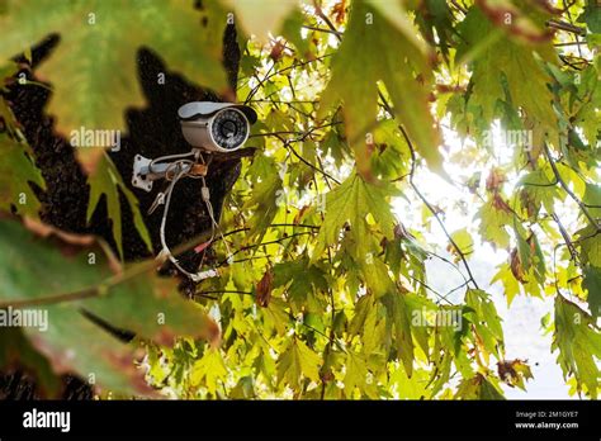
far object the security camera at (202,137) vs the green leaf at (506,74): The security camera
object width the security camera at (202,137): 0.10 m
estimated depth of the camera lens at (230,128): 1.60 m
